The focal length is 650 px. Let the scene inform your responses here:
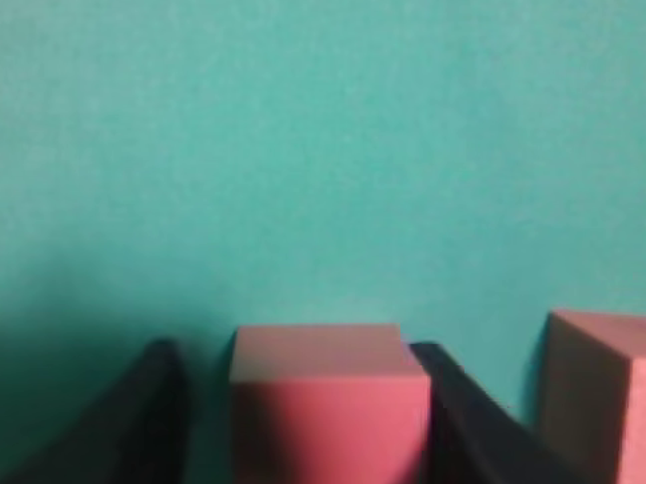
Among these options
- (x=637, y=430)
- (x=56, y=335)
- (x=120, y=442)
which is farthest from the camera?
(x=56, y=335)

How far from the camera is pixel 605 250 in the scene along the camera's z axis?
130 millimetres

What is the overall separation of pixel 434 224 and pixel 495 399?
37mm

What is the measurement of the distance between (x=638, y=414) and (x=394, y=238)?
0.049 meters

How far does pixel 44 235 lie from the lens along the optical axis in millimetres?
122

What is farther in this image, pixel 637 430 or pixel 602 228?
pixel 602 228

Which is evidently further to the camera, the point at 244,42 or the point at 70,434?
the point at 244,42

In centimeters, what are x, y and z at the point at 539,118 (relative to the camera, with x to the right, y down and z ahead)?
(4.1, -2.4, 12.5)

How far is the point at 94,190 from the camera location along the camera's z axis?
0.398 feet

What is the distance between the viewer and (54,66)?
118 millimetres

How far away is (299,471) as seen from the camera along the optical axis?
0.330 feet

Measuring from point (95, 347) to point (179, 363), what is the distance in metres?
0.031

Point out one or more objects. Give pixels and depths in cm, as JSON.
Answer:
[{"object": "cube", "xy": [327, 430], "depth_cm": 10.0}]

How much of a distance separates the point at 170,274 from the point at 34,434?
41 millimetres

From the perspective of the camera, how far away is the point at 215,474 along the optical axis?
13.1 centimetres

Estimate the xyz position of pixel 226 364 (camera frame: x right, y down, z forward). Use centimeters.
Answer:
(-1.9, 2.4, 12.8)

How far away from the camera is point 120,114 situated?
120 mm

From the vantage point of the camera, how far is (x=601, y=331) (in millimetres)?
117
